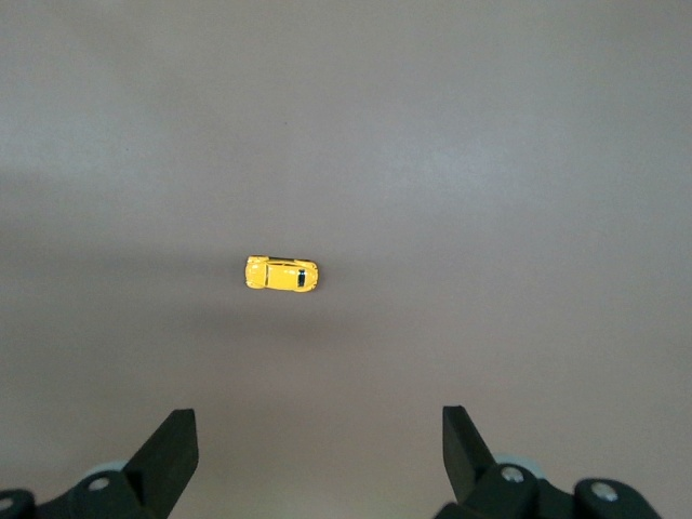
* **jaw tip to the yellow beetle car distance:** 17.5 inches
